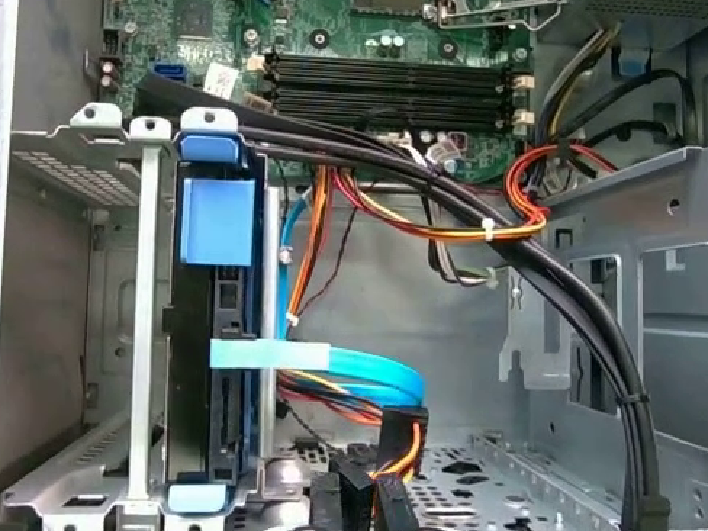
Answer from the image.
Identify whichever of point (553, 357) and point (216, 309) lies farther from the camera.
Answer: Point (553, 357)
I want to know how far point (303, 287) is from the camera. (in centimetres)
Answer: ~26.9 cm
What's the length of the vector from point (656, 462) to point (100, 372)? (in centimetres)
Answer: ~27.4 cm
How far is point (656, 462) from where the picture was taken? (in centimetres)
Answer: ~20.8 cm
